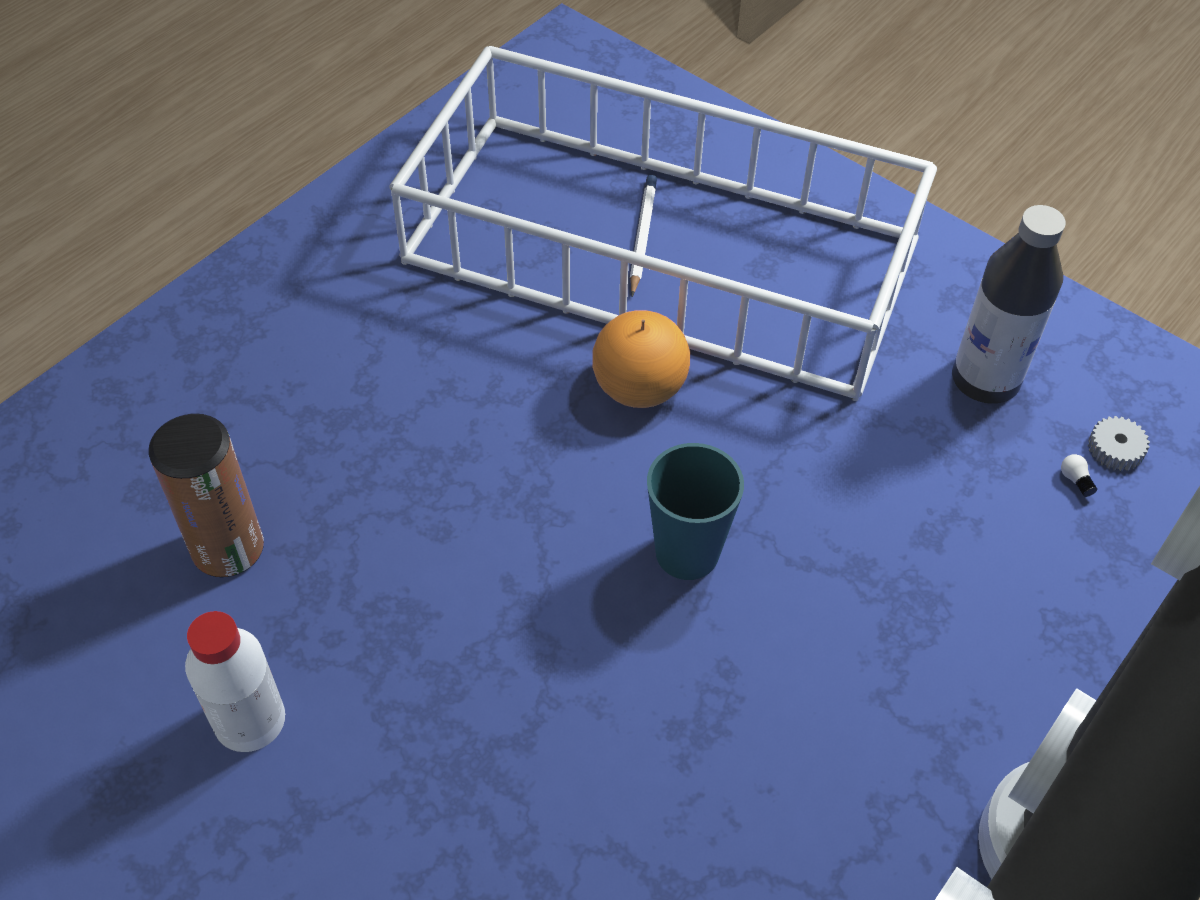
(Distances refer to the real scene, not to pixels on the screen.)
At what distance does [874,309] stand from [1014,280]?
0.342 ft

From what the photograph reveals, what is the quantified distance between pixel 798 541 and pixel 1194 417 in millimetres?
347

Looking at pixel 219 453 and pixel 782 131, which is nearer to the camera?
pixel 219 453

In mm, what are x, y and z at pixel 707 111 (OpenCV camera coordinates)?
(92, -289, 1206)

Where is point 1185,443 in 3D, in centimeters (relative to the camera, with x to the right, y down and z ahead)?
(46.0, -0.5, 111.2)

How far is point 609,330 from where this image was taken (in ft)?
3.580

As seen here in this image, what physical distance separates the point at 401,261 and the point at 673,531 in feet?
1.292

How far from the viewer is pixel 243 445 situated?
1101 millimetres

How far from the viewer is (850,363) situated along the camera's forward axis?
115.6cm

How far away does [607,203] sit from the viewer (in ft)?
4.142

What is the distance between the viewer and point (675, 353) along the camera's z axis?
1.083 meters

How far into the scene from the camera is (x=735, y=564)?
1.042m

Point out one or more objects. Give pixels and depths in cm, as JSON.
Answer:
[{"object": "can", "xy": [207, 494], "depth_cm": 94.4}, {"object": "pencil", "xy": [643, 229], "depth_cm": 123.1}]

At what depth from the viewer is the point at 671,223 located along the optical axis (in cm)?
124.9

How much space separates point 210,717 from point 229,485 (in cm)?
15.4

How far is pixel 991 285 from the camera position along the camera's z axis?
1047 millimetres

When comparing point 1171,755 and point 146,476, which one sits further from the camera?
point 146,476

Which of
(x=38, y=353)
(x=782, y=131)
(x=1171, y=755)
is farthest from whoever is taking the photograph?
(x=38, y=353)
